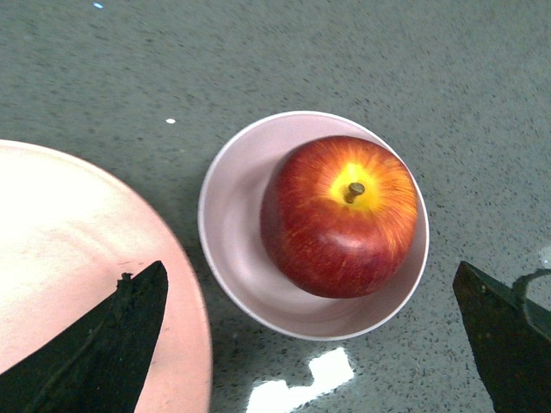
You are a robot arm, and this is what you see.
For the fingertips to be even with the plate seen at (77,230), the arm must advance 0.072 m.
The along-axis distance from the fingertips to the bowl seen at (239,171) works out to 0.098 m.
With respect to the gripper tips, the lateral displacement of the bowl seen at (239,171) is 0.030 m to the left.
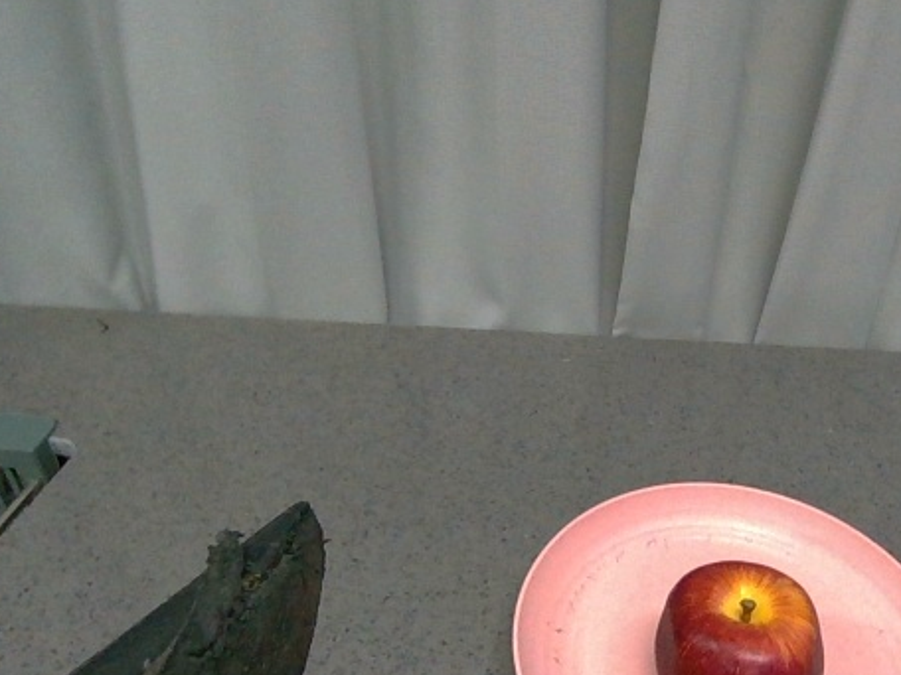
For the fingertips to be even with the apple, the arm must advance 0.153 m.
With respect to the gripper tips, the lateral displacement of the apple is 0.063 m to the right.
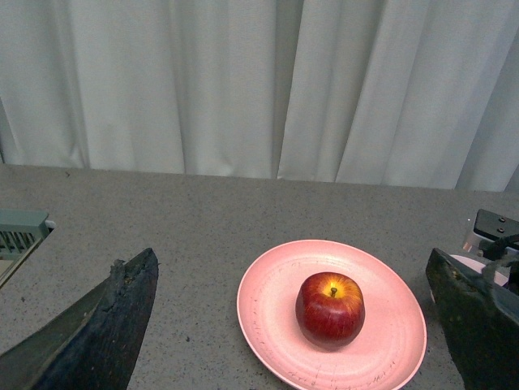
For the fingertips to be even with the apple, the arm must advance 0.152 m.
With respect to the gripper tips, the lateral displacement of the apple is 0.064 m to the right.
